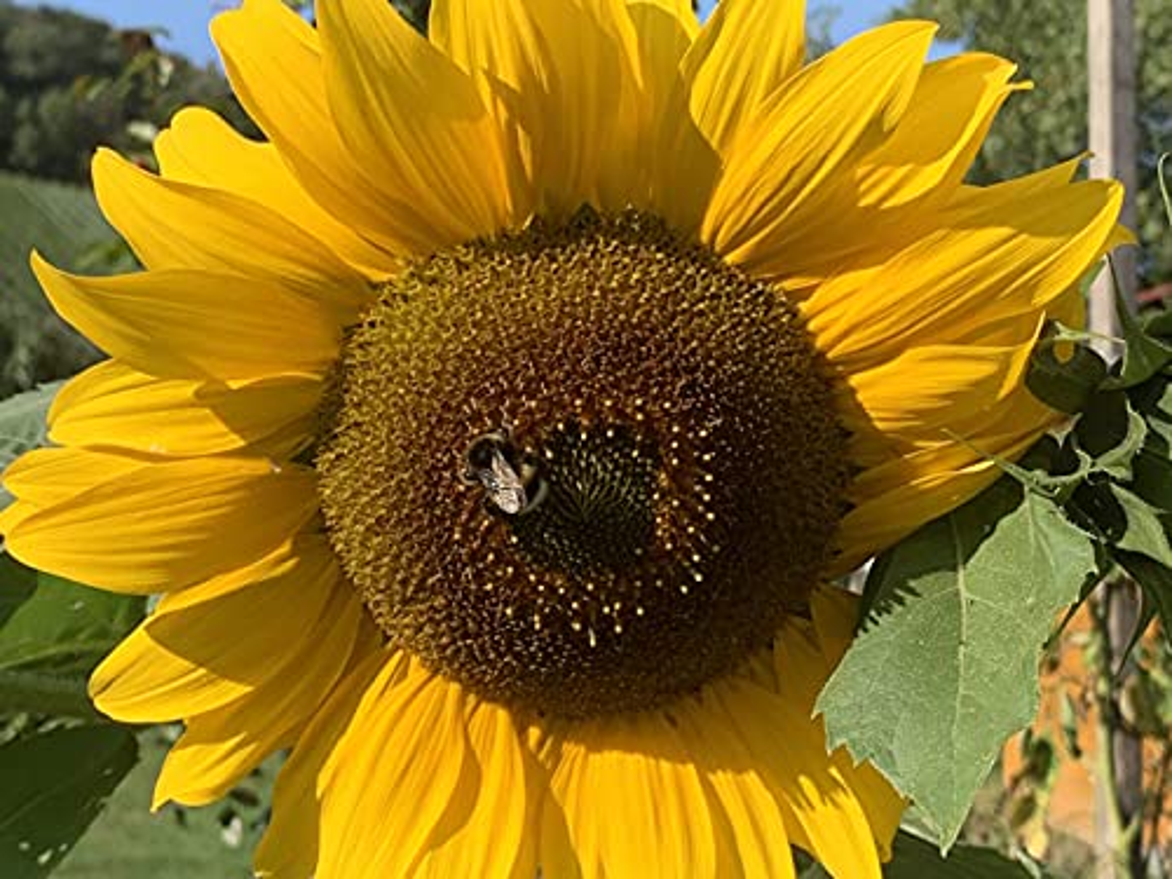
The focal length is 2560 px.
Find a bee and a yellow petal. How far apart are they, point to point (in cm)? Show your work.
Bee: at (502, 472), depth: about 62.7 cm
Yellow petal: at (966, 270), depth: about 61.0 cm
Offset across the image: about 12.1 cm
Depth offset = 62.7 - 61.0 = 1.7 cm
Total distance = sqrt(offset across the image^2 + depth offset^2) = sqrt(12.1^2 + 1.7^2) = 12.2 cm
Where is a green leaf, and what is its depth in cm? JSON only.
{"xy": [955, 648], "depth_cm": 58.8}
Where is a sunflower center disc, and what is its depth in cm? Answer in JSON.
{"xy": [584, 467], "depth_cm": 64.4}
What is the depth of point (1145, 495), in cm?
59.2
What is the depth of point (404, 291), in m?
0.66
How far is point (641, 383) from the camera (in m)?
0.65
